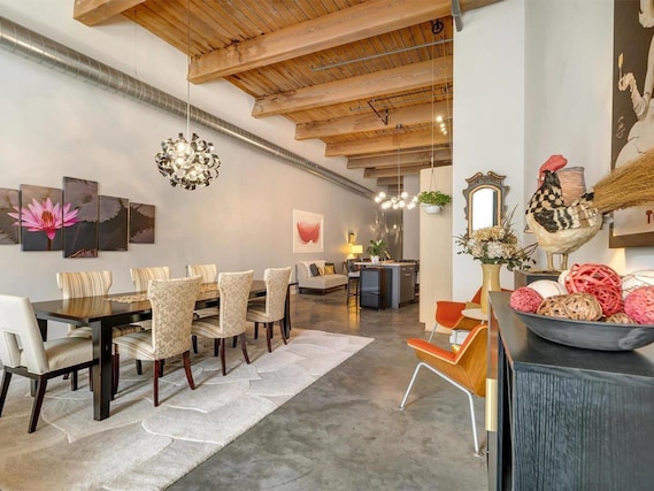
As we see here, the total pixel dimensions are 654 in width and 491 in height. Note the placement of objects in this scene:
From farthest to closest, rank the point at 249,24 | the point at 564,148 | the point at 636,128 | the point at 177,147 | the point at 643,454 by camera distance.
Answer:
the point at 249,24
the point at 177,147
the point at 564,148
the point at 636,128
the point at 643,454

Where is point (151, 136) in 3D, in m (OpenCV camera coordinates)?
(-2.72, -1.68, 5.09)

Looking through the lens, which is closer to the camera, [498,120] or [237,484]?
[237,484]

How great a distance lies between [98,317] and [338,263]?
922 centimetres

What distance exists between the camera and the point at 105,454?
1.93m

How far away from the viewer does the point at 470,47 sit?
168 inches

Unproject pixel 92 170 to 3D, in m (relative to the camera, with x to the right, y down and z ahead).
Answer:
(-3.09, -0.98, 4.32)

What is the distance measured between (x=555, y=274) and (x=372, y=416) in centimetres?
159

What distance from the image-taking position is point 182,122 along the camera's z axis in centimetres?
553

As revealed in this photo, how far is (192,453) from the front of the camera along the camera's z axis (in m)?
1.98

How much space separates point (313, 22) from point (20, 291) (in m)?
4.87

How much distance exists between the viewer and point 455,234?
4.37m

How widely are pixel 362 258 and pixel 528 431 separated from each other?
11.5m

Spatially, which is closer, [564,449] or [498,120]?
[564,449]

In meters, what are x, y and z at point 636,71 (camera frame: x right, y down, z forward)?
(1.39, -0.78, 1.58)

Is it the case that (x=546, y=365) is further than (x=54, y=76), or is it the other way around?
(x=54, y=76)

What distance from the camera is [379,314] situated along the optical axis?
248 inches

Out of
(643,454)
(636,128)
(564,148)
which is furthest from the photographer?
(564,148)

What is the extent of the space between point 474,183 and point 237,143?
4.68 meters

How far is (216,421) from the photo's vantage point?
2357 millimetres

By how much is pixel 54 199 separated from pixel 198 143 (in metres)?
1.87

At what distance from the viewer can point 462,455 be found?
6.76ft

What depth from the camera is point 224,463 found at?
1915mm
